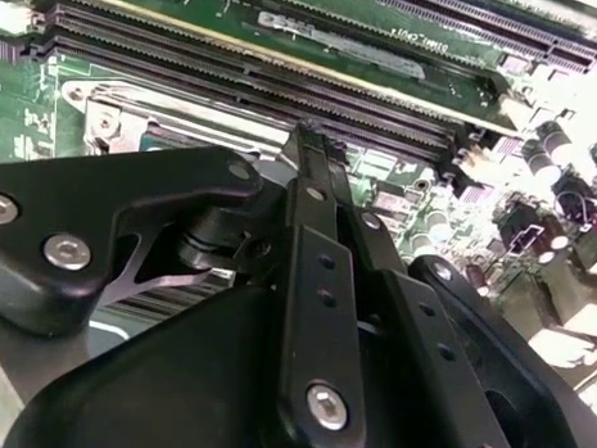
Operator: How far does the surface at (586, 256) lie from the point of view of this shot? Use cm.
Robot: 19.4 cm or so.
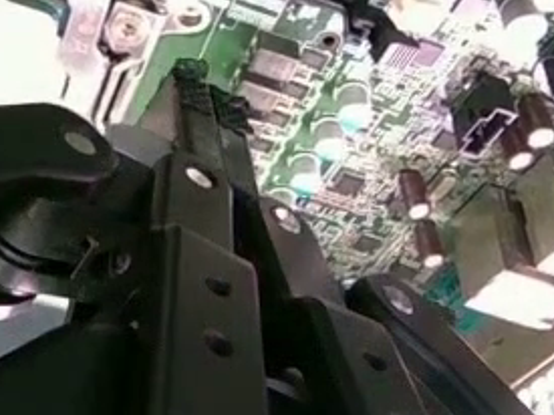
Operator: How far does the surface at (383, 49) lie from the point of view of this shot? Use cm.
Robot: 16.6 cm or so.
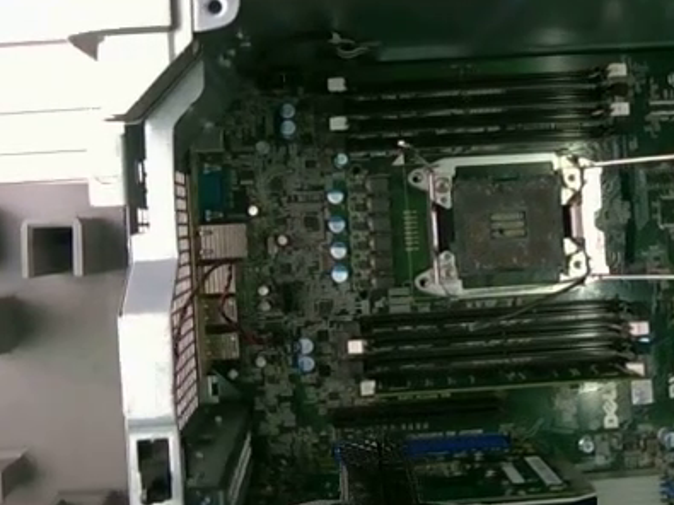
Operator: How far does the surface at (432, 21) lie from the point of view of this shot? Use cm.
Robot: 27.7 cm or so.
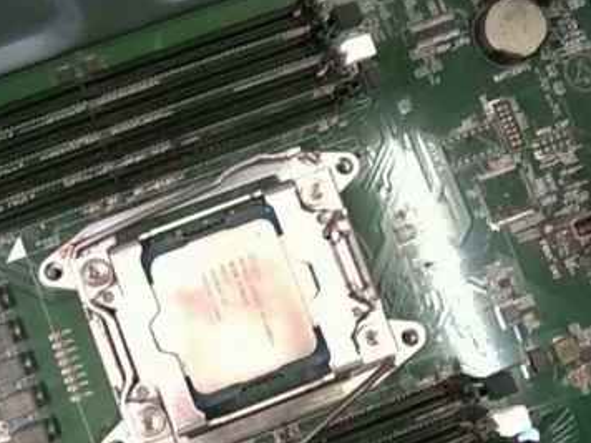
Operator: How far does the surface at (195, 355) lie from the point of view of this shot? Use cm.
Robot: 18.8 cm or so.
